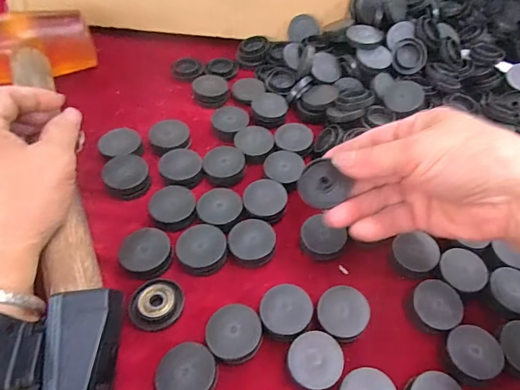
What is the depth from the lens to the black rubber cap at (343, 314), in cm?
24.7
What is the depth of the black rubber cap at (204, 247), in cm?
26.9
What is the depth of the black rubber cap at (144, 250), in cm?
25.9
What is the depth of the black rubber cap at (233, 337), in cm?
23.6
